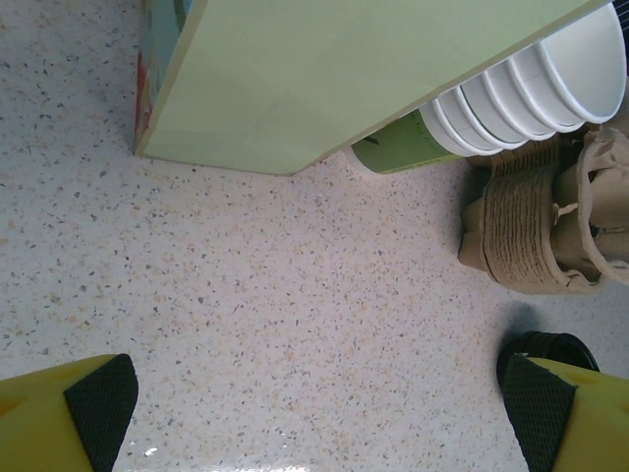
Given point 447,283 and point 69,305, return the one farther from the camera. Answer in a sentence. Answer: As for point 447,283 and point 69,305, the farther away is point 447,283.
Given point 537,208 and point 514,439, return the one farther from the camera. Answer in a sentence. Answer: As for point 537,208 and point 514,439, the farther away is point 514,439.
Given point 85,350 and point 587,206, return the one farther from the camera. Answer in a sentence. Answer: As for point 85,350 and point 587,206, the farther away is point 587,206.
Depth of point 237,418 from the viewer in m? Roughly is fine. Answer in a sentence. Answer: Relative to the camera, point 237,418 sits at a depth of 0.25 m.
